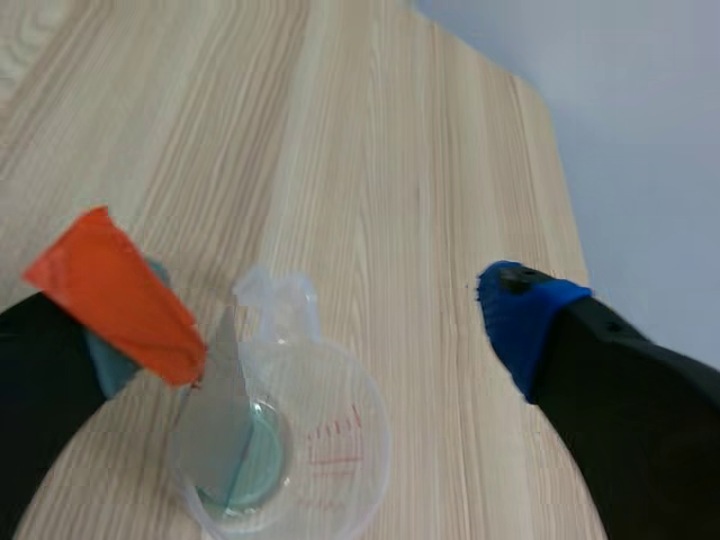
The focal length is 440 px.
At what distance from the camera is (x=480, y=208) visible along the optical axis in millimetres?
466

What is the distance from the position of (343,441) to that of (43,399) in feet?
0.542

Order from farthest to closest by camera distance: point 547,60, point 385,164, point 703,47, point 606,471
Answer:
point 547,60, point 703,47, point 385,164, point 606,471

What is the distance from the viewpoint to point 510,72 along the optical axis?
2.163ft

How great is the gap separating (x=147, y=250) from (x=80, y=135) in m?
0.088

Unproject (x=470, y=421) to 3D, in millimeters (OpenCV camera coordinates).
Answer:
(81, 119, 341)

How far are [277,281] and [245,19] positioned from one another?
0.262m

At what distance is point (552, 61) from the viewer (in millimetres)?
644

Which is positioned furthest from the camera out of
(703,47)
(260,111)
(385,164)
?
(703,47)

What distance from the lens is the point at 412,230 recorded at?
39.9 cm

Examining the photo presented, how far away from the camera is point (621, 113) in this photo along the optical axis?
0.630 metres

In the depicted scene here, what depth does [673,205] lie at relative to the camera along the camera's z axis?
65.1 centimetres

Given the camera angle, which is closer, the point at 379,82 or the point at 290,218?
the point at 290,218

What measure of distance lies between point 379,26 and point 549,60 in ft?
0.943

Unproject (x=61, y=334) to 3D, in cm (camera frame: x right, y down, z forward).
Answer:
(-5.4, 1.2, 7.7)

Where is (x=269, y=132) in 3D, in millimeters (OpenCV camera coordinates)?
(-80, -111, 360)

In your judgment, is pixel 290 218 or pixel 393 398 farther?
pixel 290 218

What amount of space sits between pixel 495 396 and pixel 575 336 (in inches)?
11.96

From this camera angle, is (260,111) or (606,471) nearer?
(606,471)

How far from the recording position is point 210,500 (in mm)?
222

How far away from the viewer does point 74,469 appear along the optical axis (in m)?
0.206

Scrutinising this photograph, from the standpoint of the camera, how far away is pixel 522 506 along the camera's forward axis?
33.2cm

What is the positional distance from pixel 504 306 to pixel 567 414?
0.027 meters
